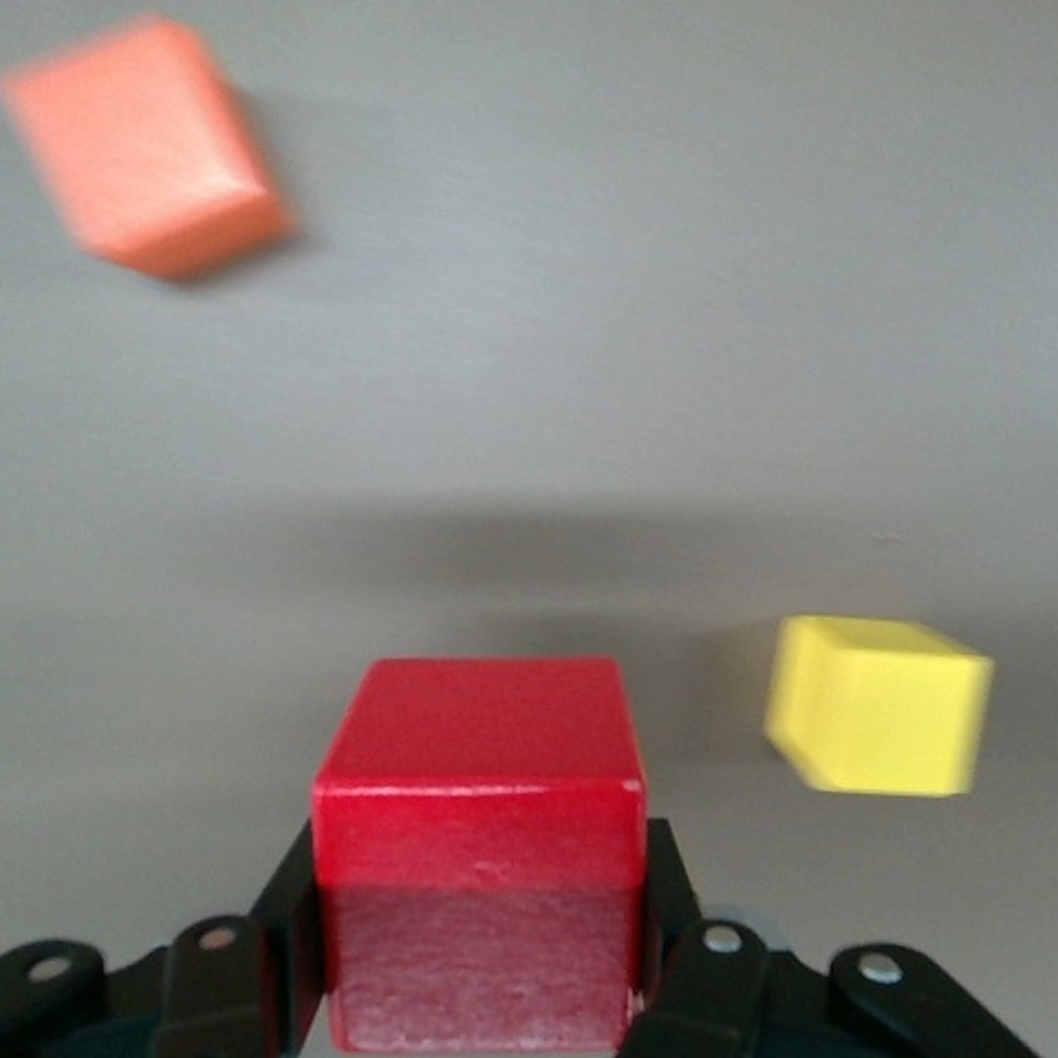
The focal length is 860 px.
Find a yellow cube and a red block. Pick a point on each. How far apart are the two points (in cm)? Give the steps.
Yellow cube: at (876, 710), depth ≈ 26.3 cm
Red block: at (479, 810), depth ≈ 12.8 cm
Difference in the image plane ≈ 11.3 cm
Depth difference = 26.3 - 12.8 = 13.5 cm
Distance = sqrt(difference in the image plane^2 + depth difference^2) = sqrt(11.3^2 + 13.5^2) = 17.6 cm
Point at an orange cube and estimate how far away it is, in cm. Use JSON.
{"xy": [131, 122], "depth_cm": 22.9}
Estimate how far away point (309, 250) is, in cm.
27.8
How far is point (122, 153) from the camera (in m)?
0.23
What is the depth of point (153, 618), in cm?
29.6
